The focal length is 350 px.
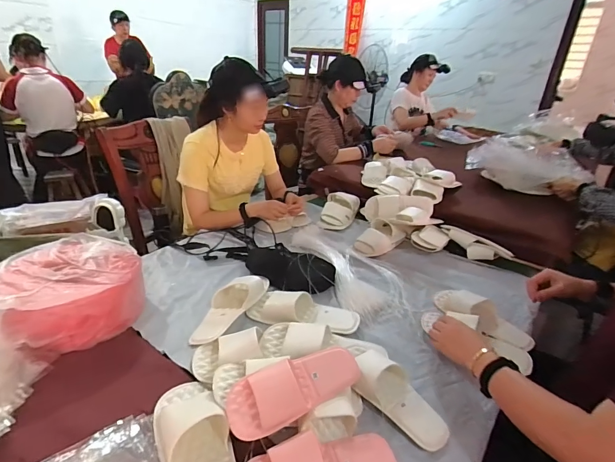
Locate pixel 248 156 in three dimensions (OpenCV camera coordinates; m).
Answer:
(-0.215, -0.269, 1.285)

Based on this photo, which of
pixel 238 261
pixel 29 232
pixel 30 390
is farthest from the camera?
pixel 29 232

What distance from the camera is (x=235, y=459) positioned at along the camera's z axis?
0.545 m

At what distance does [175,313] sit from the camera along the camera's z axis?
2.741 ft

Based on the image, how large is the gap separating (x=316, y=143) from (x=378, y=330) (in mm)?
1027

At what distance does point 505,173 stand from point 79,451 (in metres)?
1.404

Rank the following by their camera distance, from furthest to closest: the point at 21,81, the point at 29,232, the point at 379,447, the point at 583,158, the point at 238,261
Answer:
the point at 21,81, the point at 583,158, the point at 29,232, the point at 238,261, the point at 379,447

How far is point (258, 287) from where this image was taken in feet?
2.853

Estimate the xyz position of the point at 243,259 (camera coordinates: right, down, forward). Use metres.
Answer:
(-0.184, 0.082, 1.015)

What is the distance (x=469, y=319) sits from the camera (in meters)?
0.785

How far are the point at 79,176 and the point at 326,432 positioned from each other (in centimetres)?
216.5

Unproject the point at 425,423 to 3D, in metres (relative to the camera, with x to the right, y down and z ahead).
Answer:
(0.204, 0.331, 0.609)

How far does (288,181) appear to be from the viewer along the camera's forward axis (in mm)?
2003

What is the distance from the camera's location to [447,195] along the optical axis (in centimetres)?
123.0

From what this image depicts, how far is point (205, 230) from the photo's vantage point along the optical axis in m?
1.158

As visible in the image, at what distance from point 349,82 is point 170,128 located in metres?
0.783

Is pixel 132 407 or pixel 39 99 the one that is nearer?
pixel 132 407

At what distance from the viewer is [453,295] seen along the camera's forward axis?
0.869 m

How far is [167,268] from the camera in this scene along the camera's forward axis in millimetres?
985

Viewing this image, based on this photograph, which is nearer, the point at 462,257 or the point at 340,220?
the point at 462,257

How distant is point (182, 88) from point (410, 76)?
1.329 m

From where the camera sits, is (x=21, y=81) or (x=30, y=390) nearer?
(x=30, y=390)

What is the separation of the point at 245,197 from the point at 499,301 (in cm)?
89.9
